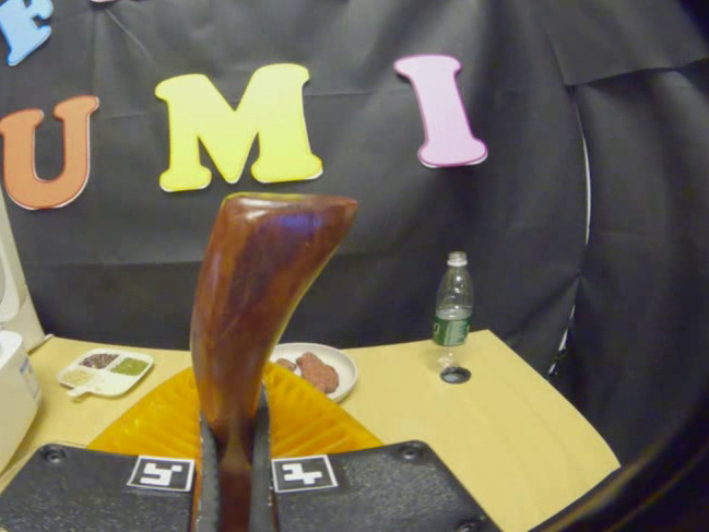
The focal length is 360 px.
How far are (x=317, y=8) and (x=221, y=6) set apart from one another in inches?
9.43

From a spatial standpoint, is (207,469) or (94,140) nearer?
(207,469)

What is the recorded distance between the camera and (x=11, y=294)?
305 millimetres

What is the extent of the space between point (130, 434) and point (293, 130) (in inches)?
28.38

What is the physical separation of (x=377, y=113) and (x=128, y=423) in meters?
0.764

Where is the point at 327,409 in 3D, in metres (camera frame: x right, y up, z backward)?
(-0.005, -0.054, -0.111)

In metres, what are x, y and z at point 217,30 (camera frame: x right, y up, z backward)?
(-0.267, 0.625, -0.605)

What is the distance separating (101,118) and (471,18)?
1.012 m

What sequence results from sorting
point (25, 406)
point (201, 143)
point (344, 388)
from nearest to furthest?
point (25, 406)
point (344, 388)
point (201, 143)

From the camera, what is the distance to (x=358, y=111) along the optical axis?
2.303ft

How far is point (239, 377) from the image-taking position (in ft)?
0.270

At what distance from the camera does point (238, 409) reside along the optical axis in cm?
8.7

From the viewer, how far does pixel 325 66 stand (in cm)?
67.5

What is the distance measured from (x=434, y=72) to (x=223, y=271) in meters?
0.833

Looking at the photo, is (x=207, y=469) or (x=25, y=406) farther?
(x=25, y=406)

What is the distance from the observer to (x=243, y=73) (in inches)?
25.38

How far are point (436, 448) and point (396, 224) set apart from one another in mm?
505

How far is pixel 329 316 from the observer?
30.19 inches

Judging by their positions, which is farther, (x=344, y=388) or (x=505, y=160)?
(x=505, y=160)

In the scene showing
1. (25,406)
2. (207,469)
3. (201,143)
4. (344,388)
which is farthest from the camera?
(201,143)

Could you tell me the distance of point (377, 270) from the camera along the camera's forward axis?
76.5cm

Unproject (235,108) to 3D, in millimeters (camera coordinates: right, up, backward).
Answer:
(-237, 383, -656)

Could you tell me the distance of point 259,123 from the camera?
2.202 feet
